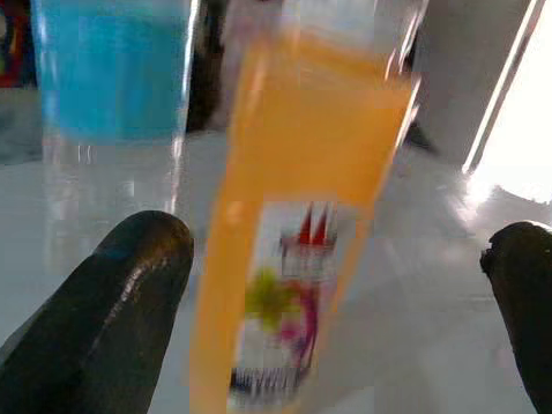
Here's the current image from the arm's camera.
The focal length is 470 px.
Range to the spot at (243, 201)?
About 14.2 cm from the camera.
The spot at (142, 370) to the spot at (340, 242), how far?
Roughly 8.5 cm in a straight line.
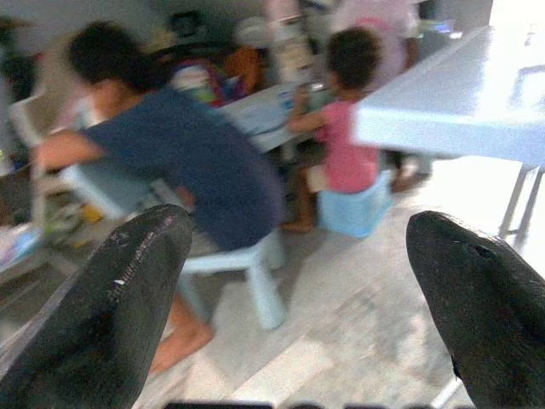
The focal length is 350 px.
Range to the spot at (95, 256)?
About 6.8 cm from the camera.
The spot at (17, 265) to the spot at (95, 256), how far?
Roughly 117.1 cm in a straight line.
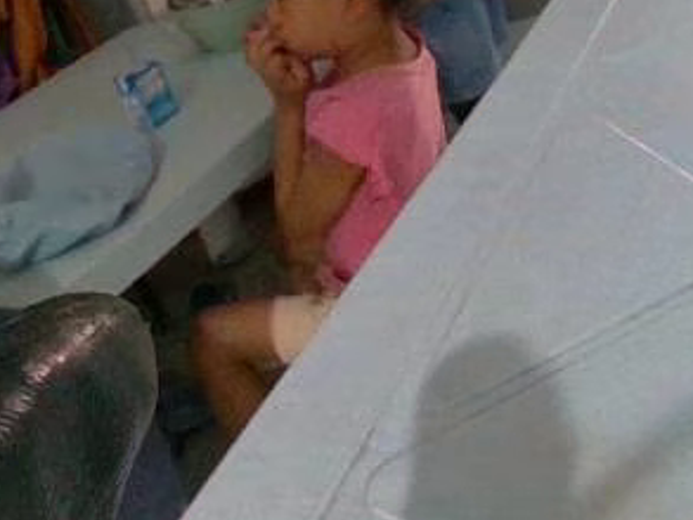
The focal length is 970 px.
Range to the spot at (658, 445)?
About 17.1 cm from the camera.
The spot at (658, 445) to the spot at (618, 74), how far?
Roughly 17.7 cm in a straight line.
